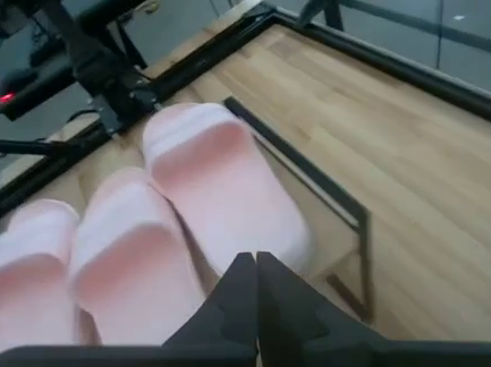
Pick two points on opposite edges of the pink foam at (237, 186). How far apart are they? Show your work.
True size ≈ 8.1 cm
Opposite edges: (183, 219), (269, 167)
Size in the image = √((269 - 183)² + (219 - 167)²) = 100 px
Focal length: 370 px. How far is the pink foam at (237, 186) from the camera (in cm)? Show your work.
Depth = focal length · true size / size in the image = 370 · 8.1 / 100 = 30.0 cm
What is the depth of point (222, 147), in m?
0.316
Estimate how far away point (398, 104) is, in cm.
51.8
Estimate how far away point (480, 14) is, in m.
1.766
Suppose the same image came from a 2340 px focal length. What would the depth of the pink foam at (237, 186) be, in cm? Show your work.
Depth = focal length · true size / size in the image = 2340 · 8.1 / 100 = 189.5 cm
